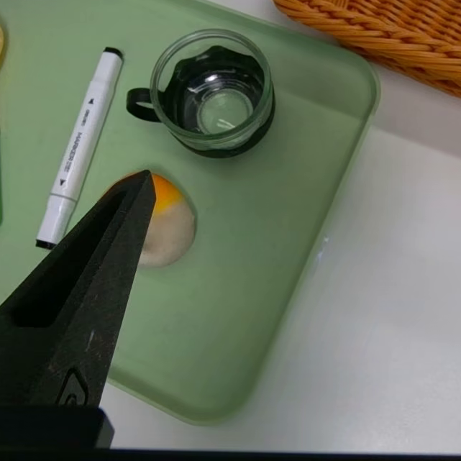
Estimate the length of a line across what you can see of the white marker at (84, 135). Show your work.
Real size: about 15.2 cm
Opposite edges: (46, 248), (114, 48)
Apparent size = sqrt((114 - 46)^2 + (248 - 48)^2) = 211 px
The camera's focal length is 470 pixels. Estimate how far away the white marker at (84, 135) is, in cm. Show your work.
Depth = focal length * real size / apparent size = 470 * 15.2 / 211 = 33.9 cm
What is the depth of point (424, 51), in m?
0.25
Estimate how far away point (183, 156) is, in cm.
33.4
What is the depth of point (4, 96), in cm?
35.6
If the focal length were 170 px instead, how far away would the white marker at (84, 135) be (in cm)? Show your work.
Depth = focal length * real size / apparent size = 170 * 15.2 / 211 = 12.2 cm
